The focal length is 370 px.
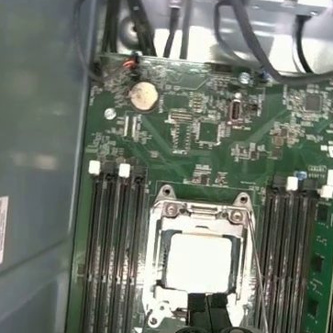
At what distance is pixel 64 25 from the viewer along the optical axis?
0.210 meters

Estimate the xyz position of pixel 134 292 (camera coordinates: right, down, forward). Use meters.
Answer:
(-0.023, 0.090, 0.261)

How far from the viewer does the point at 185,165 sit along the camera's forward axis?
0.863 ft

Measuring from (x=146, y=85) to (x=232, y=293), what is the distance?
15.8 centimetres

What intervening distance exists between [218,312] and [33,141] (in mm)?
119

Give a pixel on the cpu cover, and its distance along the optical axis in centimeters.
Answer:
[199, 214], 25.6 centimeters

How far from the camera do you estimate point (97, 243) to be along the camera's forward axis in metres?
0.263

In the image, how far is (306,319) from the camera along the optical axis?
24.5cm

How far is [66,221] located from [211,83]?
14.1 centimetres

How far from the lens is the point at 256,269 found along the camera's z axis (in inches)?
10.12

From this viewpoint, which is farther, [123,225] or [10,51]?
[123,225]

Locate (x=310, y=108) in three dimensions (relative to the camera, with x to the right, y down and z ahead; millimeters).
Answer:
(105, -42, 260)

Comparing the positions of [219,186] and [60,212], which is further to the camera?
[219,186]

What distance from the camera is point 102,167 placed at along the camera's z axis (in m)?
0.253

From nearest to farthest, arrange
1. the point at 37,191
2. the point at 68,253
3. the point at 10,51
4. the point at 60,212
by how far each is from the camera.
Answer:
the point at 10,51
the point at 37,191
the point at 60,212
the point at 68,253

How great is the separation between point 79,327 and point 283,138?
0.657ft

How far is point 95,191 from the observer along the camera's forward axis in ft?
0.856

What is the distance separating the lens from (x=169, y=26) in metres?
0.282
